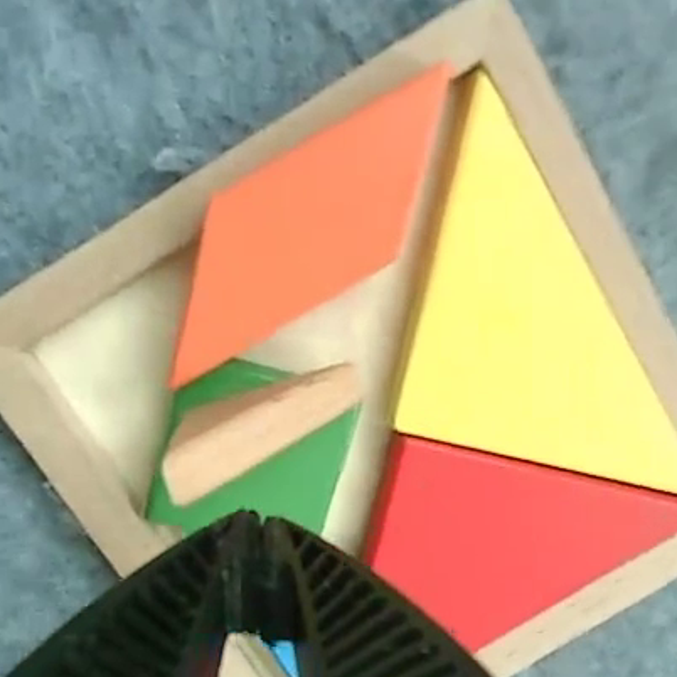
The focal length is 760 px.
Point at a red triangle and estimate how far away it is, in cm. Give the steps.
Pixel: (485, 538)
Endpoints: (515, 626), (550, 468)
Span in pixels = √((550 - 515)² + (626 - 468)²) = 162 px
Real span ≈ 3.5 cm
Depth = focal length · real span / span in pixels = 760 · 3.5 / 162 = 16.4 cm
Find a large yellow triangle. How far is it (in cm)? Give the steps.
Pixel: (522, 369)
Endpoints: (402, 384), (595, 282)
Span in pixels = √((595 - 402)² + (384 - 282)²) = 218 px
Real span ≈ 4.2 cm
Depth = focal length · real span / span in pixels = 760 · 4.2 / 218 = 14.6 cm
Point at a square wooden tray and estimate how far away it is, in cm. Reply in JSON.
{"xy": [71, 352], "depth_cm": 14.9}
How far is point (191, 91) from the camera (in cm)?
14.3
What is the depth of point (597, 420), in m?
0.15
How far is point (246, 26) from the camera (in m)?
0.14
